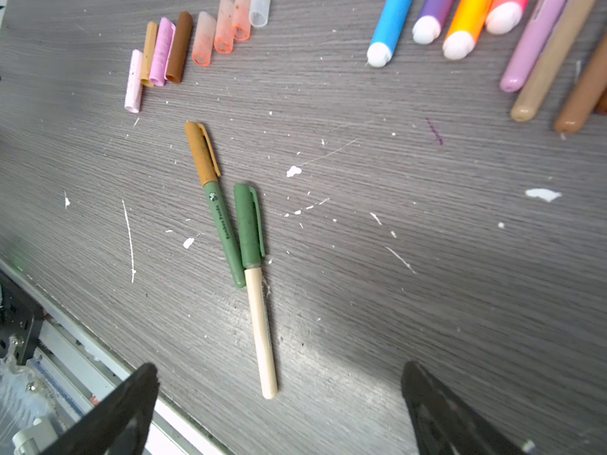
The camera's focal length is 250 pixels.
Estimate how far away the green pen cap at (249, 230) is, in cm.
17.0
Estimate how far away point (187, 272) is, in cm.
21.3
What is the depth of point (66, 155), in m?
0.30
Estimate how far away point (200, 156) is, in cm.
20.5
